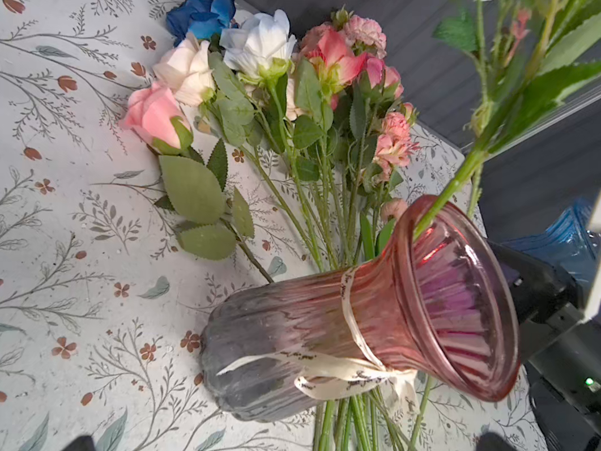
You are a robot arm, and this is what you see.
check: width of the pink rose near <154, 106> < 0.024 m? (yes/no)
no

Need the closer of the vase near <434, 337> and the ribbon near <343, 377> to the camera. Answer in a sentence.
Weighing the vase near <434, 337> against the ribbon near <343, 377> for camera distance, the nearer is the vase.

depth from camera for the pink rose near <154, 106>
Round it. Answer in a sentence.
The pink rose near <154, 106> sits 0.33 m from the camera.

